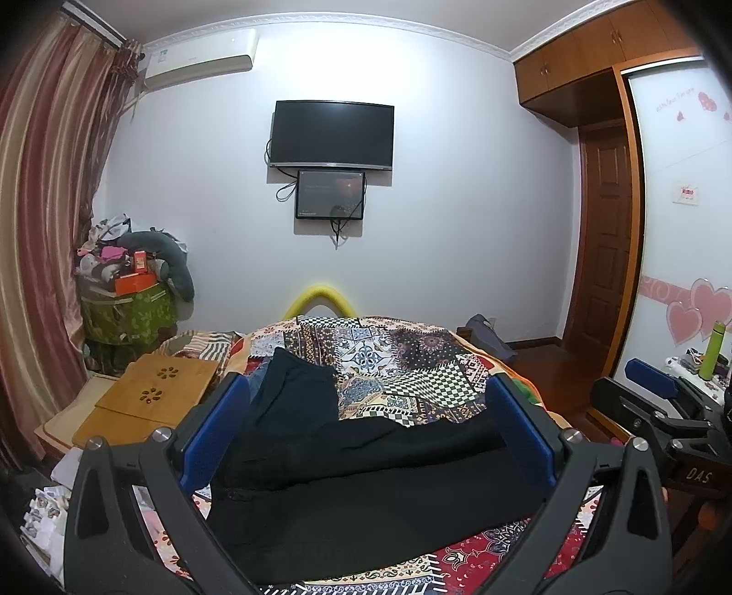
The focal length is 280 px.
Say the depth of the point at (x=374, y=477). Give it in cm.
35.4 cm

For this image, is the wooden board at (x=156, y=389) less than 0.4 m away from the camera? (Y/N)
N

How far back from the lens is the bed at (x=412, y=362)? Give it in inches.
34.8 in

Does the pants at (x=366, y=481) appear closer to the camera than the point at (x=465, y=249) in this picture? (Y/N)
Y

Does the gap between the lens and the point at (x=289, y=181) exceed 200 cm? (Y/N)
N

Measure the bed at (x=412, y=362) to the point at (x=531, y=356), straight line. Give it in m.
1.681 m

